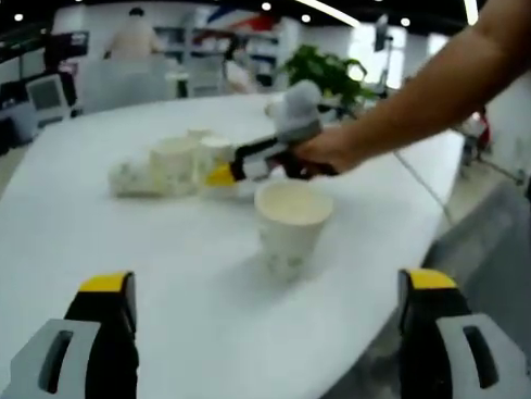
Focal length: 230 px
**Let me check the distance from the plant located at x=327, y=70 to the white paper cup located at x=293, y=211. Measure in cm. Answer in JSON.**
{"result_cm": 71.5}

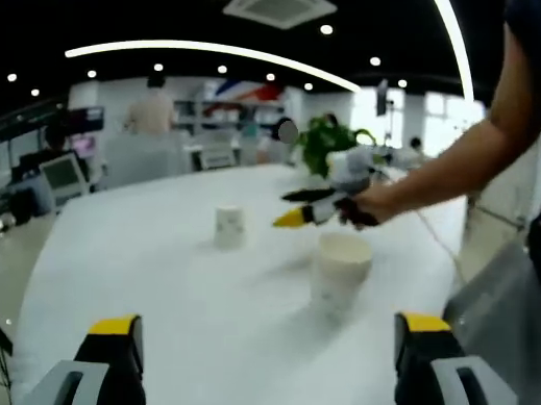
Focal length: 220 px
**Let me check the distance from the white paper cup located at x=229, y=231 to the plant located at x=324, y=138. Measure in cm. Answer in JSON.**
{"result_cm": 54.7}

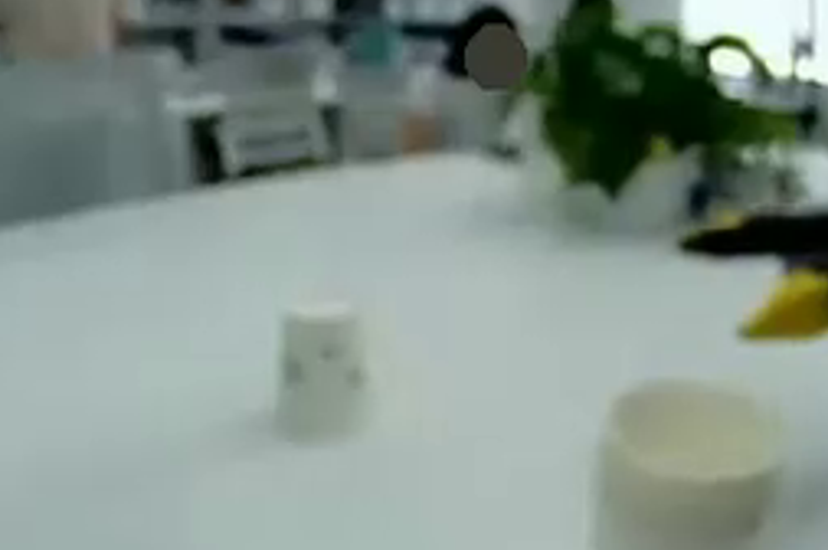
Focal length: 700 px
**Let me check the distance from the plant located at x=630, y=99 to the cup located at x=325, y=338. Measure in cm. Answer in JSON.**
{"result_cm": 54.0}

